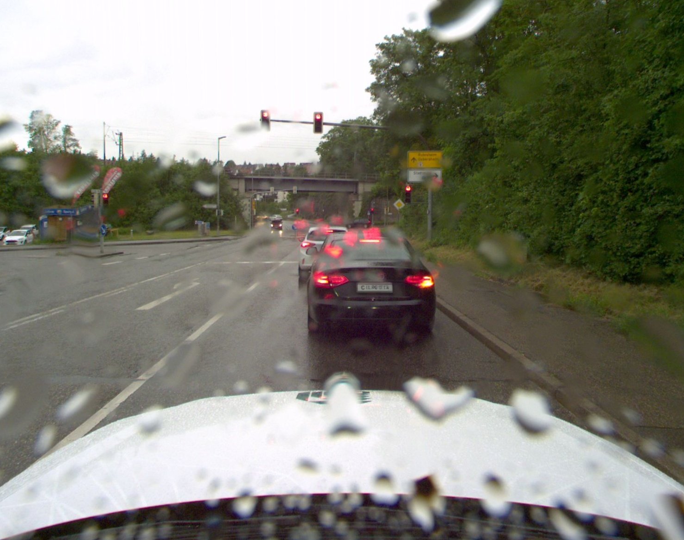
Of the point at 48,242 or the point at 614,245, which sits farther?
the point at 48,242

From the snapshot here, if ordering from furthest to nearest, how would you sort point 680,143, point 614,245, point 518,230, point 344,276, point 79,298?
point 518,230
point 79,298
point 614,245
point 680,143
point 344,276

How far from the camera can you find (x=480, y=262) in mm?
13788

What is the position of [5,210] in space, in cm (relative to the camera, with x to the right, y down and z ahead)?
(-3945, -699, 5085)

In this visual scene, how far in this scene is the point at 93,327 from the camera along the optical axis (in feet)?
22.2

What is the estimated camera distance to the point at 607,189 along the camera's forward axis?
8435 millimetres

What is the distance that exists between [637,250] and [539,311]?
6.74 ft

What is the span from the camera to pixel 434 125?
30.9 meters

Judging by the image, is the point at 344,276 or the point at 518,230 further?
the point at 518,230

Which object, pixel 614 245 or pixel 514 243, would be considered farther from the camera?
pixel 514 243

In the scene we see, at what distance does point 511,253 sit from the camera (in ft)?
37.4

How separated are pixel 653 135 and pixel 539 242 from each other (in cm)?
412

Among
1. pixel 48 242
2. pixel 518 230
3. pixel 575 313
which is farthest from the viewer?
pixel 48 242

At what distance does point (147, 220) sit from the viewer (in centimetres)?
5806

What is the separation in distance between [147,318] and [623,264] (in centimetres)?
824

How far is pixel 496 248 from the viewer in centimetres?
1382

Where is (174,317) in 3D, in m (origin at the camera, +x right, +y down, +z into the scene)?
(-2.74, 0.73, 7.32)

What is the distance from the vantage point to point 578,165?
9481 millimetres

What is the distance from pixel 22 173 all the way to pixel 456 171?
56771mm

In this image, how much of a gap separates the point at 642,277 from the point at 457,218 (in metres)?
11.4

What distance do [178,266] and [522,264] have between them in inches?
449

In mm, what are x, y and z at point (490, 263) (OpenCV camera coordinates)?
(4302, -244, 13301)

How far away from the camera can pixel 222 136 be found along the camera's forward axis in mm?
43972
